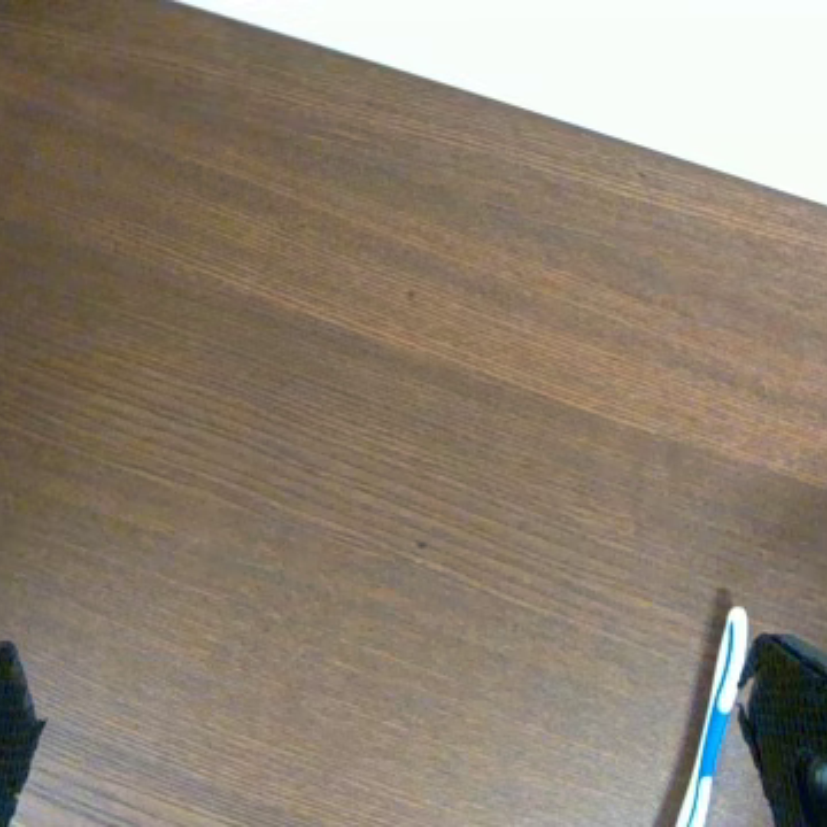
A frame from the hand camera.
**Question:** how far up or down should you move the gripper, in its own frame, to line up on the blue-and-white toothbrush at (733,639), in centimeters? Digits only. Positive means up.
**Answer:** -18.6

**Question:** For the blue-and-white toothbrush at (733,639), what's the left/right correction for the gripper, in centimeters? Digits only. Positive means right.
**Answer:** +16.4

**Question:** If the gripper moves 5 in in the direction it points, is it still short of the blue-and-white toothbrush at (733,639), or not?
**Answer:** yes

